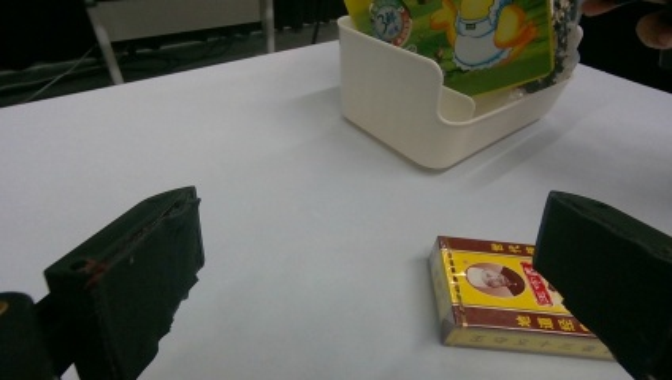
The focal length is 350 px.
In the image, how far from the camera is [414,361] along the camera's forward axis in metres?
0.174

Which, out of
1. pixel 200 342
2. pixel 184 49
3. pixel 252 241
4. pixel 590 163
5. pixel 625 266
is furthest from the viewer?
pixel 184 49

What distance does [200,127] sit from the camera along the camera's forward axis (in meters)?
0.316

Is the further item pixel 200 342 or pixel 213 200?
pixel 213 200

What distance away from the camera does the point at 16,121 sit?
298 mm

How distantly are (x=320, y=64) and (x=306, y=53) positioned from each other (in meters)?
0.042

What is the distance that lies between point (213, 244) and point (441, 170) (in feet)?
0.632

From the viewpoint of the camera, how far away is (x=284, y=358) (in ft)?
0.556

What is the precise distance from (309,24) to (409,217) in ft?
8.325

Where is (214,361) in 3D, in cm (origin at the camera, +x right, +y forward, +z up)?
(-5.9, 16.6, -8.3)

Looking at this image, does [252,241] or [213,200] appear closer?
[252,241]

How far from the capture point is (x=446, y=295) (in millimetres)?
183

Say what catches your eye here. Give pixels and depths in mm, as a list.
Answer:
- cream tub (397, 95): 270 mm

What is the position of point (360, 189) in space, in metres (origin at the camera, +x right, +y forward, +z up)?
(0.019, 0.270, 0.001)

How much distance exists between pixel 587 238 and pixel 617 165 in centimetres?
33.0

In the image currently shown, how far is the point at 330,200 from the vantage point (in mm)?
257

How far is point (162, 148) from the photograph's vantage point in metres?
0.288

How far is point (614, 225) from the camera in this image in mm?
70
